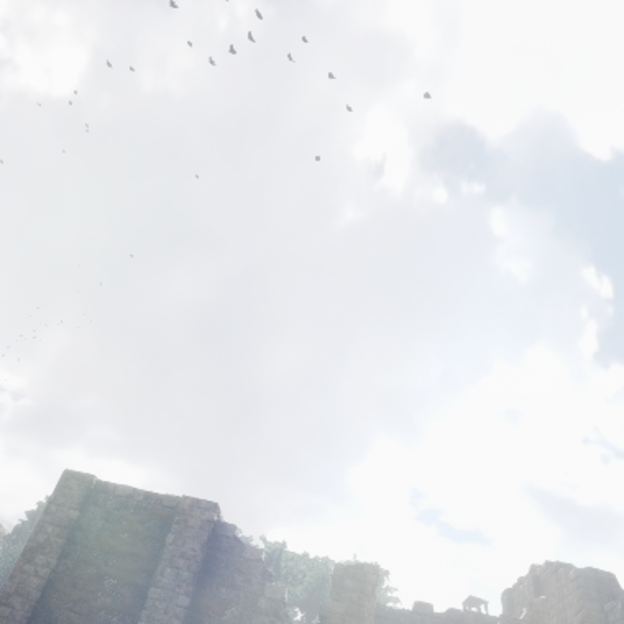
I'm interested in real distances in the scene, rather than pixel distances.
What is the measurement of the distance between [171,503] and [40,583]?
4751mm

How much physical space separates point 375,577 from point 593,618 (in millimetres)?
13417

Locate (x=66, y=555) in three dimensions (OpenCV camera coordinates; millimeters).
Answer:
(-8254, 8386, 16002)

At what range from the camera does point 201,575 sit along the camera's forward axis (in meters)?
15.8

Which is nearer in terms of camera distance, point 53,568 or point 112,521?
point 53,568

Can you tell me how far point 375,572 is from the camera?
15829 millimetres

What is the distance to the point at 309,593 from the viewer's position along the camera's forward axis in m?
77.5

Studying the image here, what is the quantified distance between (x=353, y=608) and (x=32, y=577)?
1014 centimetres

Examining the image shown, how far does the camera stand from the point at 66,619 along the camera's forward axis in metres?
14.7

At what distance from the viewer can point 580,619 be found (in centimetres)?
2377

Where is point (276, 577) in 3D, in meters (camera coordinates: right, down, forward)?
(-5.93, 40.84, 76.13)

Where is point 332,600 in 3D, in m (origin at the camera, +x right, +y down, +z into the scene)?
(0.46, 8.75, 15.24)

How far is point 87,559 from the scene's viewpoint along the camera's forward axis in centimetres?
1593

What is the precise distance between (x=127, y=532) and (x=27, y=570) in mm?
3332

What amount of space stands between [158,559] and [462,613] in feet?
37.7

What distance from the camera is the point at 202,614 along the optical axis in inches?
591

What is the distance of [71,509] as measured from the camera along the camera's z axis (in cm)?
1680

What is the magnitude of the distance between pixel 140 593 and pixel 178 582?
4.23ft

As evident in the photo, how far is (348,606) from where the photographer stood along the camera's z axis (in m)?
15.1
